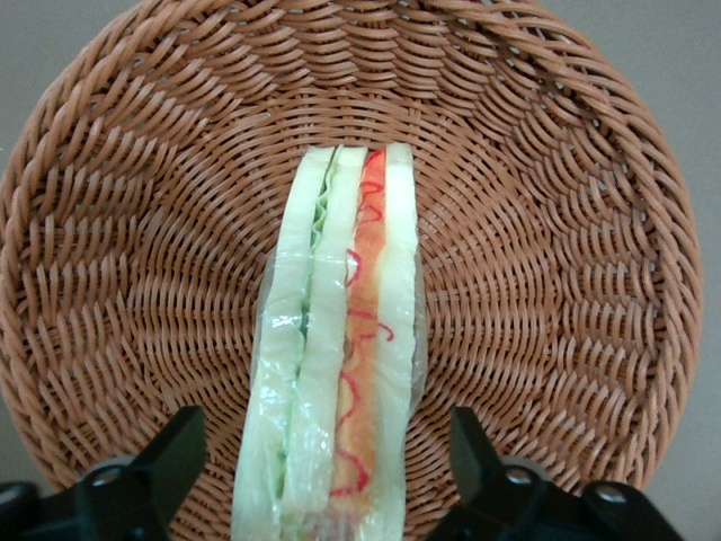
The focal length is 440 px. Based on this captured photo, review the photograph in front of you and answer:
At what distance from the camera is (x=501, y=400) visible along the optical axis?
0.23m

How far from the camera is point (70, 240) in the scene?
7.54 inches

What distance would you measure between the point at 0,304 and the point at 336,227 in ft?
0.47

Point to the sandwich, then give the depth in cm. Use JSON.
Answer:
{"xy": [339, 317], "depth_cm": 13.6}

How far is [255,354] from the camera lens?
0.463 ft

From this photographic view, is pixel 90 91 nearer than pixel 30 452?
Yes

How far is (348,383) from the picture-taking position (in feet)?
0.42

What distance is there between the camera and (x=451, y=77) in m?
0.18

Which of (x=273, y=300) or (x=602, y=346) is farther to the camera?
(x=602, y=346)

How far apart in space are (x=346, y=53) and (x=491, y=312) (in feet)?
0.45

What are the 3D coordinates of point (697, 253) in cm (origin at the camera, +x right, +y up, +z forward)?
(12.9, 0.9, 16.8)

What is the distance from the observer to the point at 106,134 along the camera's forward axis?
18.0cm

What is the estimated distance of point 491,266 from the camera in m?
0.21

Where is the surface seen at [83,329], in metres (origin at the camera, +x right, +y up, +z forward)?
(-0.134, -0.026, 0.209)

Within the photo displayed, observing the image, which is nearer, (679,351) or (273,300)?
(273,300)

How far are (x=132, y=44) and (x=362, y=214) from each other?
0.10 m

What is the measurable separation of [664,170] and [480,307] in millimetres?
95

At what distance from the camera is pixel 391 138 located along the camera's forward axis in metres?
0.20
